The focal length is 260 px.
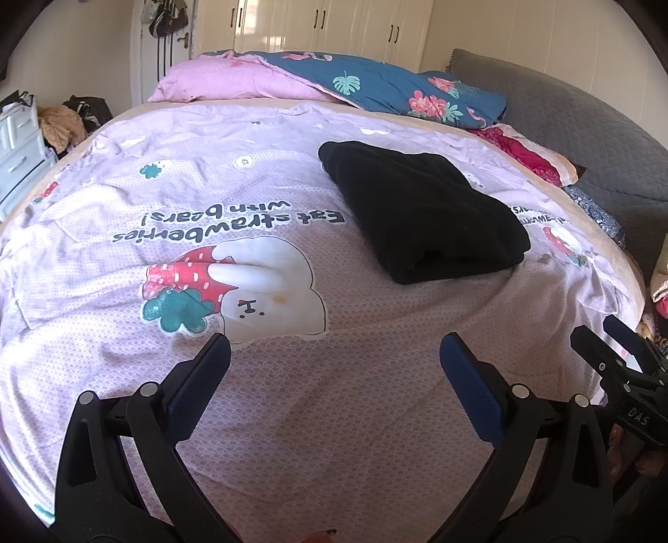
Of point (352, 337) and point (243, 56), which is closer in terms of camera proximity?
point (352, 337)

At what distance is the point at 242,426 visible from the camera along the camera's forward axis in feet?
0.391

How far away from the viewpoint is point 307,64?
0.875 meters

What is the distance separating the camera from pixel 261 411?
12.8 centimetres

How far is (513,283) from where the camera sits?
235 mm

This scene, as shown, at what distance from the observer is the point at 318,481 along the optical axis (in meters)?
0.102

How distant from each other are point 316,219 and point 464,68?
2.151 metres

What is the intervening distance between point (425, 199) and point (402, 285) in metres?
0.087

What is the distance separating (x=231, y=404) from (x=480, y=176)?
0.627 m

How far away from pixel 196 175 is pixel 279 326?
27.5 cm

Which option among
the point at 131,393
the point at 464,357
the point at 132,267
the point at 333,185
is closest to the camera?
the point at 464,357

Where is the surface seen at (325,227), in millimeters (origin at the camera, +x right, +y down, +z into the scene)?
(-9, -42, 278)

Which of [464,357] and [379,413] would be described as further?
[379,413]

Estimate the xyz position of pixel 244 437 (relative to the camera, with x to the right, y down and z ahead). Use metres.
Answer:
(-0.050, 0.096, 0.115)

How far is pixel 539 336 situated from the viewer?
0.181 metres

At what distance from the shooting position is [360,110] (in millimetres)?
894

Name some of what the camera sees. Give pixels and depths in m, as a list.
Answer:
- folded black garment (422, 209): 0.216 m
- strawberry (198, 277): 0.195 m

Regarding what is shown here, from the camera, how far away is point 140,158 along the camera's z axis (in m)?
0.341
